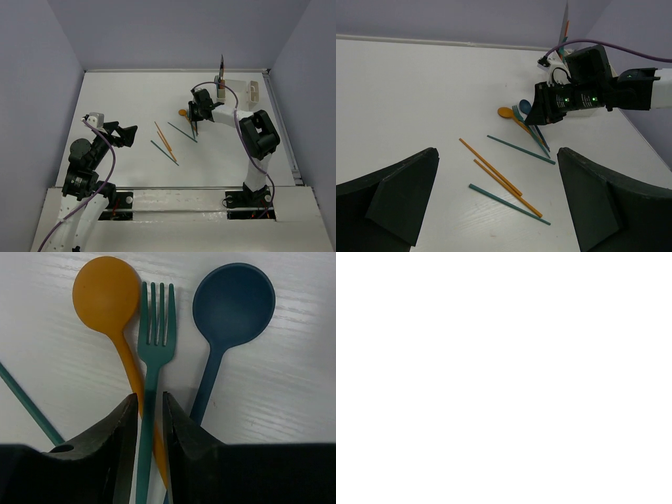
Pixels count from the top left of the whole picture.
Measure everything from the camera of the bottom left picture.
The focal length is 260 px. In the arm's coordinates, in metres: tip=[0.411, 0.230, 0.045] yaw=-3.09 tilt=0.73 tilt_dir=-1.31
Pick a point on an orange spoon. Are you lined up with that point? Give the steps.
Orange spoon: at (105, 288)
Spot straight below the gripper: (153, 394)
Error right in the image ≈ -0.025 m
Error up in the image ≈ 0.062 m
Image right, in the arm's axes = (cos(yaw), sin(yaw)) = (cos(-3.09), sin(-3.09)) = (-0.999, -0.052)
Image up, in the arm's axes = (-sin(yaw), cos(yaw)) = (0.052, -0.999)
Move = error right × image right + error up × image up = -0.025 × (-0.999, -0.052) + 0.062 × (0.052, -0.999) = (0.028, -0.061) m
Target = tip + move = (0.411, 0.230) + (0.028, -0.061) = (0.439, 0.169) m
Length of the move = √(0.028² + (-0.061)²) = 0.067 m
Lined up (within 0.02 m)? 0.067 ≥ 0.02, so no
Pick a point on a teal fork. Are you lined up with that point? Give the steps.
Teal fork: at (156, 331)
Spot straight below the gripper: (153, 394)
Error right in the image ≈ 0.003 m
Error up in the image ≈ 0.038 m
Image right, in the arm's axes = (cos(yaw), sin(yaw)) = (cos(-3.09), sin(-3.09)) = (-0.999, -0.052)
Image up, in the arm's axes = (-sin(yaw), cos(yaw)) = (0.052, -0.999)
Move = error right × image right + error up × image up = 0.003 × (-0.999, -0.052) + 0.038 × (0.052, -0.999) = (-0.001, -0.038) m
Target = tip + move = (0.411, 0.230) + (-0.001, -0.038) = (0.410, 0.192) m
Length of the move = √((-0.001)² + (-0.038)²) = 0.038 m
Lined up (within 0.02 m)? 0.038 ≥ 0.02, so no
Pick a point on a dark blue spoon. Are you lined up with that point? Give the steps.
Dark blue spoon: at (234, 295)
Spot straight below the gripper: (153, 394)
Error right in the image ≈ 0.045 m
Error up in the image ≈ 0.056 m
Image right, in the arm's axes = (cos(yaw), sin(yaw)) = (cos(-3.09), sin(-3.09)) = (-0.999, -0.052)
Image up, in the arm's axes = (-sin(yaw), cos(yaw)) = (0.052, -0.999)
Move = error right × image right + error up × image up = 0.045 × (-0.999, -0.052) + 0.056 × (0.052, -0.999) = (-0.042, -0.058) m
Target = tip + move = (0.411, 0.230) + (-0.042, -0.058) = (0.369, 0.172) m
Length of the move = √((-0.042)² + (-0.058)²) = 0.072 m
Lined up (within 0.02 m)? 0.072 ≥ 0.02, so no
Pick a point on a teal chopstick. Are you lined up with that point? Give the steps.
Teal chopstick: at (20, 393)
Spot straight below the gripper: (153, 394)
Error right in the image ≈ -0.095 m
Error up in the image ≈ -0.004 m
Image right, in the arm's axes = (cos(yaw), sin(yaw)) = (cos(-3.09), sin(-3.09)) = (-0.999, -0.052)
Image up, in the arm's axes = (-sin(yaw), cos(yaw)) = (0.052, -0.999)
Move = error right × image right + error up × image up = -0.095 × (-0.999, -0.052) + (-0.004) × (0.052, -0.999) = (0.095, 0.009) m
Target = tip + move = (0.411, 0.230) + (0.095, 0.009) = (0.506, 0.239) m
Length of the move = √(0.095² + 0.009²) = 0.095 m
Lined up (within 0.02 m)? 0.095 ≥ 0.02, so no
